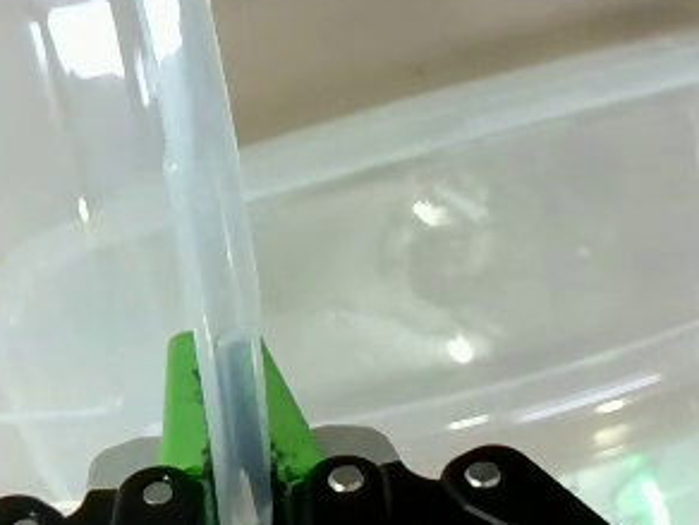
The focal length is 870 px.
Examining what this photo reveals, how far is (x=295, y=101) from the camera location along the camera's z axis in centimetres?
33.9

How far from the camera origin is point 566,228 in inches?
14.59

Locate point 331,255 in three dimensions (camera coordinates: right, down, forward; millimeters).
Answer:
(-7, -3, 368)

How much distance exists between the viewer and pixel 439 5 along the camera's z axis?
326 mm

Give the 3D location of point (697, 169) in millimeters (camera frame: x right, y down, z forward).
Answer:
(155, -38, 363)

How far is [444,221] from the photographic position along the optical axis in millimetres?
365

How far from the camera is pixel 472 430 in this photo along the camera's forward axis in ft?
1.356

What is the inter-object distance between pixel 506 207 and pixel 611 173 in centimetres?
4.8

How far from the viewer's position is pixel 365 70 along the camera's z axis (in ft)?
1.099

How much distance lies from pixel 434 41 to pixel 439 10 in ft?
0.041

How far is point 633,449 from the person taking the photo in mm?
427

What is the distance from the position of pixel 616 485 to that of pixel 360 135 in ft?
0.773

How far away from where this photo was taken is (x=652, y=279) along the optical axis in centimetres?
38.4

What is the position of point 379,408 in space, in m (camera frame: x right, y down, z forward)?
(0.015, 0.068, 0.405)

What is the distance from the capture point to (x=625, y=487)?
0.436 m
